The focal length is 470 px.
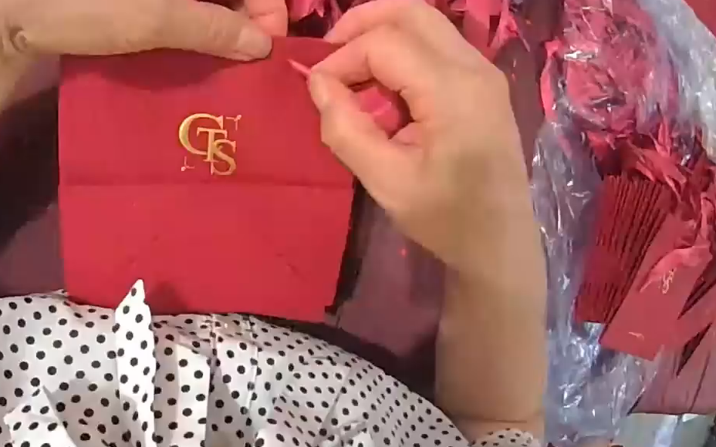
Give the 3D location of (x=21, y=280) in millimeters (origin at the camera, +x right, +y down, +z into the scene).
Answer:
(-186, 31, 214)

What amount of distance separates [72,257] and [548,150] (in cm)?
38.7

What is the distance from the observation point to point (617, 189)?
0.434m

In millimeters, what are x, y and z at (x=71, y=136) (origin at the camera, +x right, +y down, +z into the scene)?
(-120, -40, 173)

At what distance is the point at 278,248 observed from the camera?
0.757 ft

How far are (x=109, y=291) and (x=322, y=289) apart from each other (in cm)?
11.0

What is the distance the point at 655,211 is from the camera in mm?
391

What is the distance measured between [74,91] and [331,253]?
0.480 ft

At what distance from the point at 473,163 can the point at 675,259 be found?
0.381 m

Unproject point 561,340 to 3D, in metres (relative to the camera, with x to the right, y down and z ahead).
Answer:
(0.194, 0.102, 0.401)

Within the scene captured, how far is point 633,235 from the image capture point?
410 mm

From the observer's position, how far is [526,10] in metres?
0.414

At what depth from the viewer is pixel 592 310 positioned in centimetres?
45.7

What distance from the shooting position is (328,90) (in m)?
0.183

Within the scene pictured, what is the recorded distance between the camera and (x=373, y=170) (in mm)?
180

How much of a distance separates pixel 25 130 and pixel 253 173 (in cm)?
13.5

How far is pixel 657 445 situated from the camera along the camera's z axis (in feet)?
8.409

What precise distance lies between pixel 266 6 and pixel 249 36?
1.6cm
